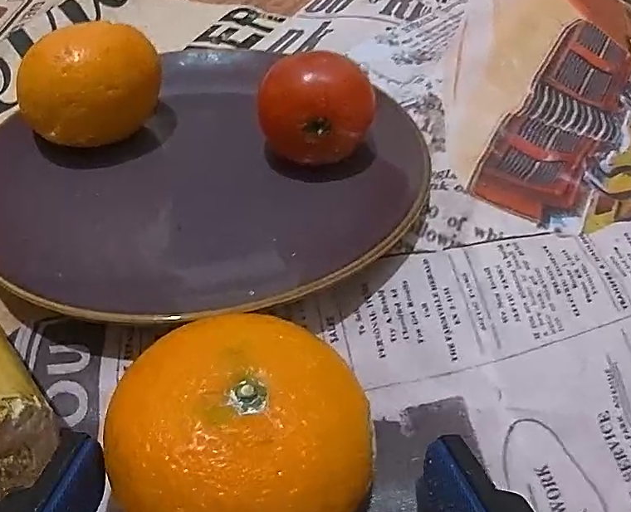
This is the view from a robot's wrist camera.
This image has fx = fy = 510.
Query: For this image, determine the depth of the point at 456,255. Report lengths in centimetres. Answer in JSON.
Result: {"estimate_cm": 18}
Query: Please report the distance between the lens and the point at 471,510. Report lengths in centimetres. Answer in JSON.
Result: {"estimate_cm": 8}
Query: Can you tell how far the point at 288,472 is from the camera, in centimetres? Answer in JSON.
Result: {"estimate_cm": 9}
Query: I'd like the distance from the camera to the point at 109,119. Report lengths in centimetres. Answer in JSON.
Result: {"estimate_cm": 20}
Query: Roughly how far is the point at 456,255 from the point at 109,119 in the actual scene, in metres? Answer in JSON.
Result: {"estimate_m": 0.15}
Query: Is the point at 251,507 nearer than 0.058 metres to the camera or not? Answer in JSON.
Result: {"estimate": false}
